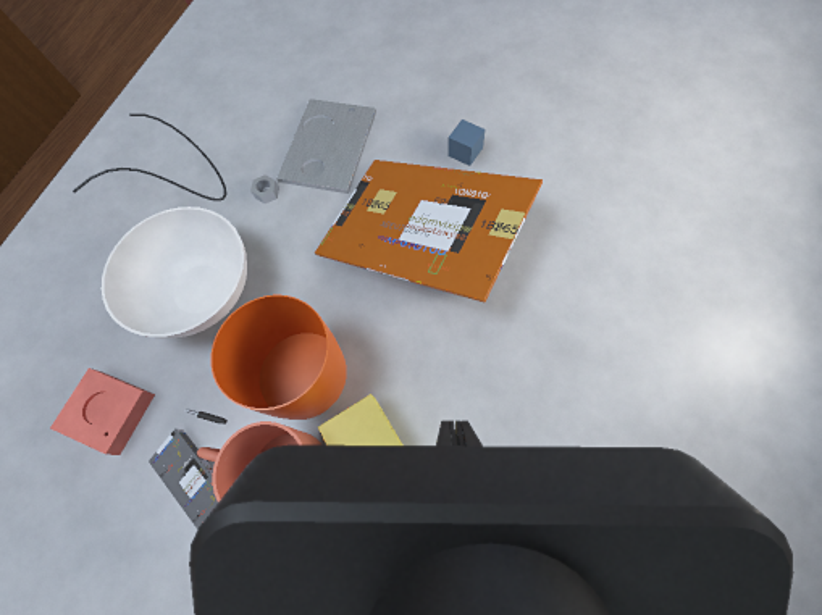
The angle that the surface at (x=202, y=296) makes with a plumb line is 90 degrees.
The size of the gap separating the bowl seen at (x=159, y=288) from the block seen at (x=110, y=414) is 62 mm.
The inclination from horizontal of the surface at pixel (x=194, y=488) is 18 degrees.
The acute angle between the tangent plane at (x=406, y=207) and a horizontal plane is 19 degrees.
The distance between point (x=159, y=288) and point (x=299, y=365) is 218 mm.
